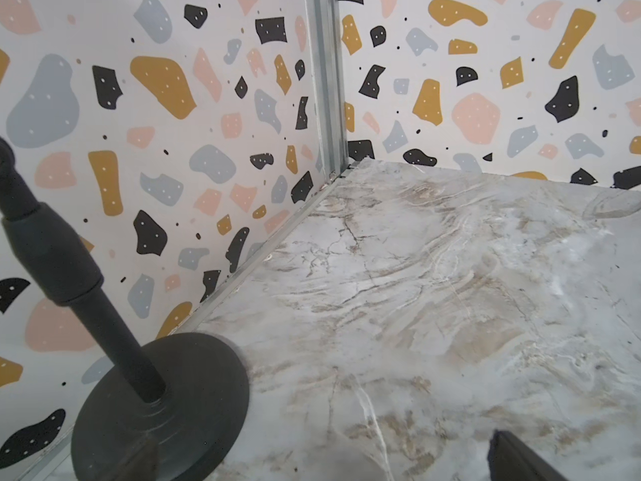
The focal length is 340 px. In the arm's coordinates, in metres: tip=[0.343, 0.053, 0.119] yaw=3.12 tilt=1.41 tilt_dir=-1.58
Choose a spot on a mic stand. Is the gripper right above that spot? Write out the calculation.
Mic stand: pixel (157, 418)
Spot straight below the gripper: below the image
Error right in the image ≈ -0.115 m
Error up in the image ≈ 0.073 m
Image right, in the arm's axes = (cos(yaw), sin(yaw)) = (cos(3.12), sin(3.12)) = (-1.000, 0.022)
Image up, in the arm's axes = (-sin(yaw), cos(yaw)) = (-0.022, -1.000)
Move = error right × image right + error up × image up = -0.115 × (-1.000, 0.022) + 0.073 × (-0.022, -1.000) = (0.113, -0.076) m
Goal = tip + move = (0.343, 0.053) + (0.113, -0.076) = (0.456, -0.023) m
Distance to move = √(0.113² + (-0.076)²) = 0.136 m
Lined up (within 0.02 m)? 0.136 ≥ 0.02, so no
